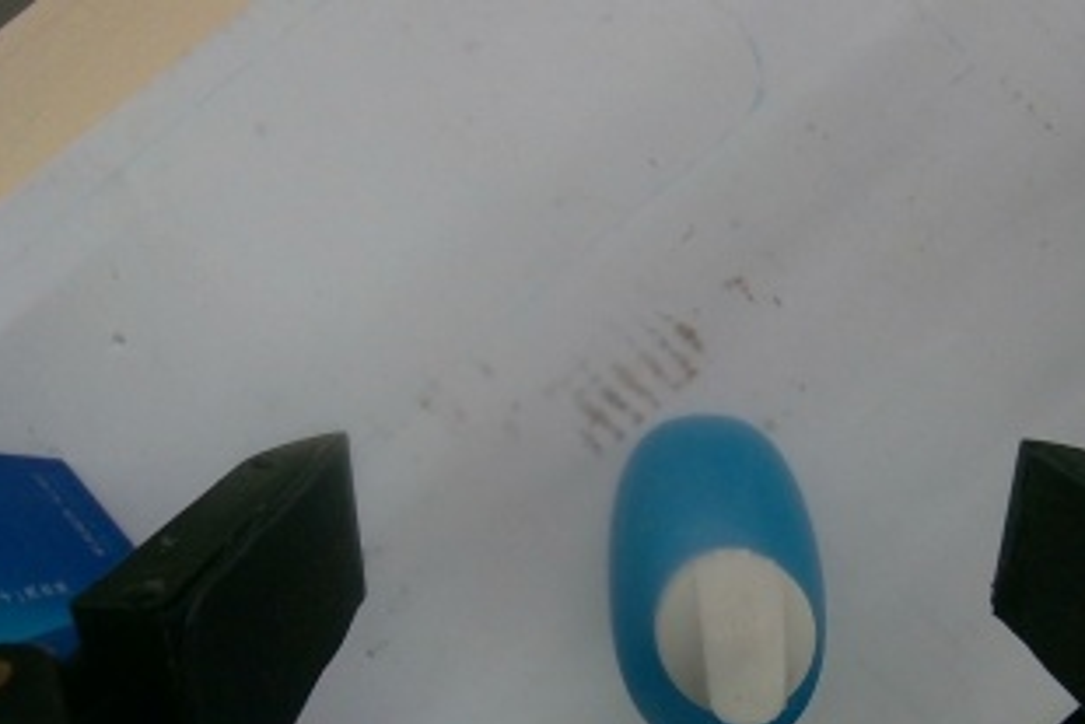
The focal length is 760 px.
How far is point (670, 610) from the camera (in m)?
0.158
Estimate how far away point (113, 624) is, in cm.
6.1
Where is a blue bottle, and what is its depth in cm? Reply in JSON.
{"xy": [715, 561], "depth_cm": 15.9}
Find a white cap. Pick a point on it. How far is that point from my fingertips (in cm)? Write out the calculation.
Where the fingertips would meet: pixel (663, 471), depth ≈ 11.4 cm
White cap: pixel (736, 620), depth ≈ 14.9 cm
Forward = object depth - fingertip depth = 14.9 - 11.4 = 3.5 cm
Right of the fingertips ≈ 1.7 cm
Down from the fingertips ≈ 3.2 cm
Distance = sqrt(forward^2 + right^2 + down^2) = sqrt(3.5^2 + 1.7^2 + 3.2^2) = 5.0 cm
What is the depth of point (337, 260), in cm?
35.7
